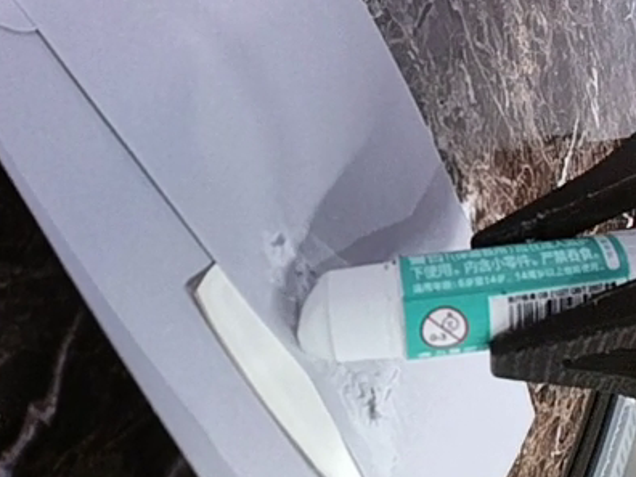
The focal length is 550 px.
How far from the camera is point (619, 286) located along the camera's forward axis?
9.9 centimetres

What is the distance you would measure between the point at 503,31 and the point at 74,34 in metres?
0.186

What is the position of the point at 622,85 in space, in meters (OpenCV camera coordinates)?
(0.235, -0.119, 0.372)

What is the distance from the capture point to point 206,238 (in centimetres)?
11.0

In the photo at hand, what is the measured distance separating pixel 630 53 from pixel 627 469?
33.5 cm

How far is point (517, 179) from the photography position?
0.215m

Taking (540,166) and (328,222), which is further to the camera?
(540,166)

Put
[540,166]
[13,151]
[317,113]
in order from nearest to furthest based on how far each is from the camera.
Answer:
[13,151] < [317,113] < [540,166]

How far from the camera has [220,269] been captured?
4.39 inches

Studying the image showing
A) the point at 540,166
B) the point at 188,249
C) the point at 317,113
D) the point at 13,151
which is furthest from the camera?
the point at 540,166

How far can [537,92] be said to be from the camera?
23.8cm

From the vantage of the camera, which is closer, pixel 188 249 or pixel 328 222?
pixel 188 249

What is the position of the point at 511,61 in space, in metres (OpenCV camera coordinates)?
(0.084, -0.076, 0.221)

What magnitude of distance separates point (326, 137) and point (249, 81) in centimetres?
2.6

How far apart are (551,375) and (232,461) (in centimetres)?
7.2

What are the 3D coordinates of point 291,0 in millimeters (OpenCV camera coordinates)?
(-5, -60, 132)

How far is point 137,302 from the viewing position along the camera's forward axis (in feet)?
0.321

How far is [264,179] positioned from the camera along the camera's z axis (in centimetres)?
12.1

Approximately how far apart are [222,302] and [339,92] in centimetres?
6.5

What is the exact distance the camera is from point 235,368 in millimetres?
112

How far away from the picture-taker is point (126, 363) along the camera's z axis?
0.317 ft

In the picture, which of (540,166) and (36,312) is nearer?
(36,312)

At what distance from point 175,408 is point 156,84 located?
0.212 feet
